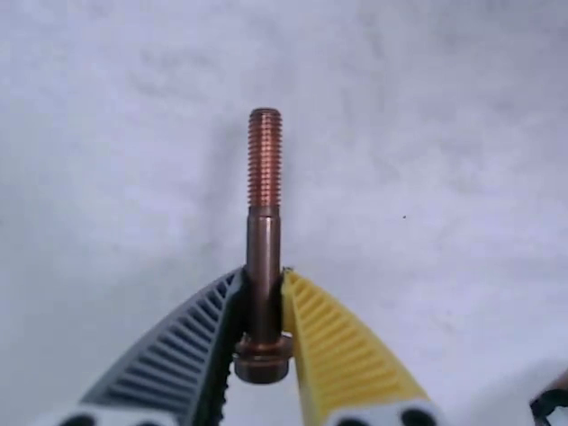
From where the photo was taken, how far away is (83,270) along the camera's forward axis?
0.526ft

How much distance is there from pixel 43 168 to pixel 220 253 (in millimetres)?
69

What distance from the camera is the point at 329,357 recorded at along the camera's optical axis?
92mm

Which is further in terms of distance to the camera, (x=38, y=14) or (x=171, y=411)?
(x=38, y=14)

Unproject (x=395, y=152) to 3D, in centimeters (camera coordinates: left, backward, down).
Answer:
(-4.0, -14.6, -2.2)

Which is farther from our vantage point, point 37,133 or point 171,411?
point 37,133

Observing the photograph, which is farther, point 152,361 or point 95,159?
point 95,159

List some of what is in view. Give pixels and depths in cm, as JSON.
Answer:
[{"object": "copper-coloured threaded metal bolt", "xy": [264, 205], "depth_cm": 11.7}]

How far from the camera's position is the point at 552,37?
0.13m

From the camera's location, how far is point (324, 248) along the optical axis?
0.529 feet

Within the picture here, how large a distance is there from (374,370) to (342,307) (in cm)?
2.2

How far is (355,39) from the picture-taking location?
0.13 metres

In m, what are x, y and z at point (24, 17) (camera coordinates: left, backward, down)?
(0.079, -0.124, -0.060)

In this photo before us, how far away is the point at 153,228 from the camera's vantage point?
0.15 meters

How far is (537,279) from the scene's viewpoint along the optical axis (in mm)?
171

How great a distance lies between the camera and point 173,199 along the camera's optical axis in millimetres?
150

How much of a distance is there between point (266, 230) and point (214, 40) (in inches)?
2.47

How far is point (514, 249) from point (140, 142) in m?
0.15
